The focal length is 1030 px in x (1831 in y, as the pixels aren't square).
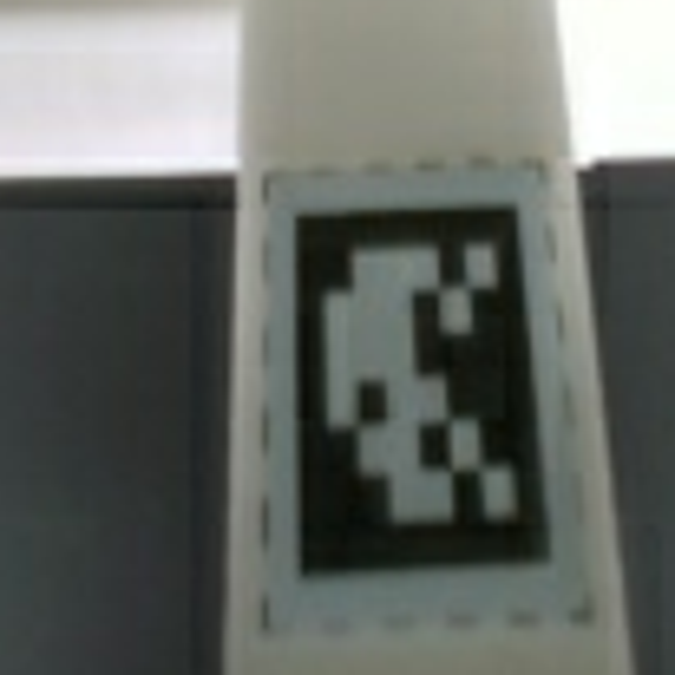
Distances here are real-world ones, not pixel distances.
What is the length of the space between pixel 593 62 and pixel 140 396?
129 mm

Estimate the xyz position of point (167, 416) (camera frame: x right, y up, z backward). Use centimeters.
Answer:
(-4.2, -1.1, -25.9)

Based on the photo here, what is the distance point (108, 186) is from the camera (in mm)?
228

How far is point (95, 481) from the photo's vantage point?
27.1 cm

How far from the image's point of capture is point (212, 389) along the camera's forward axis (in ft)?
0.833

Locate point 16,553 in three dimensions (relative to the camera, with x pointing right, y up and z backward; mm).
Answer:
(-87, -33, -284)

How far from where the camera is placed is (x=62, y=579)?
0.944 ft

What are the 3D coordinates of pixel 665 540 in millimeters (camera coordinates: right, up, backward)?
(86, -30, -271)

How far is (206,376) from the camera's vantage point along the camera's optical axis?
9.92 inches

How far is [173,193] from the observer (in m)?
0.228

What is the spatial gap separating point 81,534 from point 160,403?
0.039 metres

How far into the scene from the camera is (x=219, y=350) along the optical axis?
24.9 centimetres

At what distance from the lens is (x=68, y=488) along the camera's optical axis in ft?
0.891

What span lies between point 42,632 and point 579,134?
0.614ft

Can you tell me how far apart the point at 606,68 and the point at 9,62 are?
0.099 m

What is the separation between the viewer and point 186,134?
17.8 centimetres
